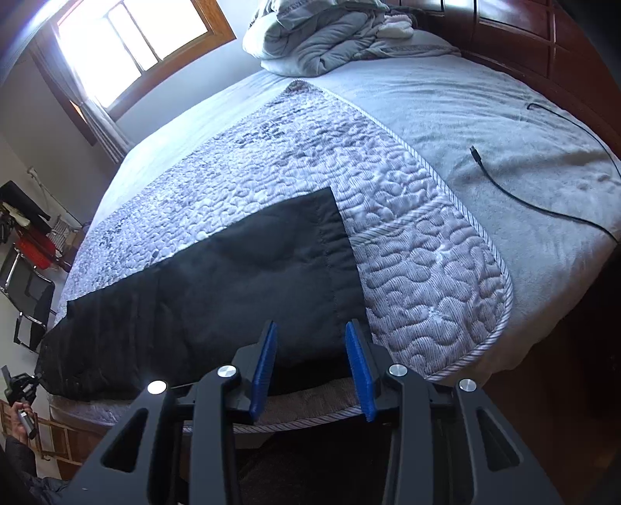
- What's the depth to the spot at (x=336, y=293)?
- 0.219 m.
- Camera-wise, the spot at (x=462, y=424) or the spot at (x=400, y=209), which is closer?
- The spot at (x=462, y=424).
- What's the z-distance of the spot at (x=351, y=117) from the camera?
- 0.390 m.
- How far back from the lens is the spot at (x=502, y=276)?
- 0.174 m.
